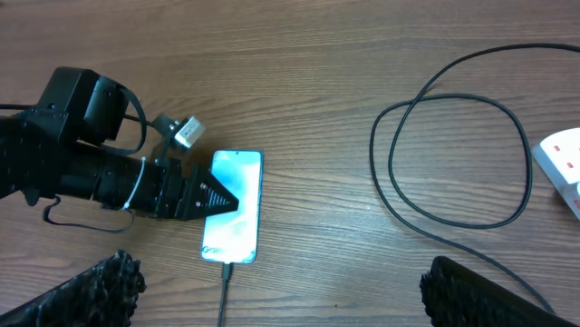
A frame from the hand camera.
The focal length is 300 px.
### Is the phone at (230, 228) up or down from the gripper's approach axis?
Down

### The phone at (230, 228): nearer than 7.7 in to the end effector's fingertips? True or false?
False

